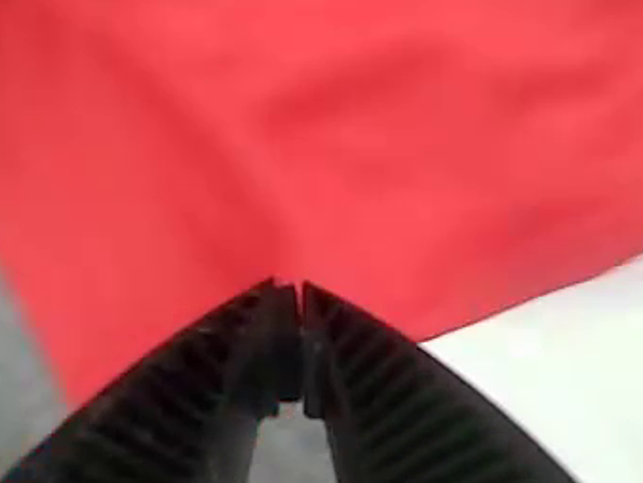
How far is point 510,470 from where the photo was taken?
0.311 ft

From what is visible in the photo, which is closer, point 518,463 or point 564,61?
point 518,463

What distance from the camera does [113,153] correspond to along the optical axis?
0.221m

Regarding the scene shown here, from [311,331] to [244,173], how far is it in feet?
0.309

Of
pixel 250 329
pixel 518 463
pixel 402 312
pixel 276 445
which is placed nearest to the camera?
pixel 518 463

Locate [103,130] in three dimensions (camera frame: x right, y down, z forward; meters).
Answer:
(-0.055, -0.028, 0.218)

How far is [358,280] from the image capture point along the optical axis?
0.753 feet

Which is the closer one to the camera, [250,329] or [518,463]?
[518,463]

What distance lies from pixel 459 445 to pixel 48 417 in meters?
0.188

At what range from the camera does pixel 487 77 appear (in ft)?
0.680

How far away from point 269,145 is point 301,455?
0.105m

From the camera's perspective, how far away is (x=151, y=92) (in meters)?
0.211

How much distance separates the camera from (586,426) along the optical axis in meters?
0.242

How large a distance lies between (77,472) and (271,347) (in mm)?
39

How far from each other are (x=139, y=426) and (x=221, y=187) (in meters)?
0.122

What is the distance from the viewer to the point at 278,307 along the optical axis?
133 millimetres

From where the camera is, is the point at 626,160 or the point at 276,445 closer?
the point at 626,160

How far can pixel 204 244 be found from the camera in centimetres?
23.2

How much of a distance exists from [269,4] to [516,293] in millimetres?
98

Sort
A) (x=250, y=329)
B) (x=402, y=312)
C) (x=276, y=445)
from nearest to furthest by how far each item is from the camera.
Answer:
(x=250, y=329) < (x=402, y=312) < (x=276, y=445)

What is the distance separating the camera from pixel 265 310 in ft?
0.429

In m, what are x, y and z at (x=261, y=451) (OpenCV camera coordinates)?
(-0.018, 0.064, 0.267)

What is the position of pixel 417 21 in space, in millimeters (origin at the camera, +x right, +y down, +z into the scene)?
(23, -52, 200)
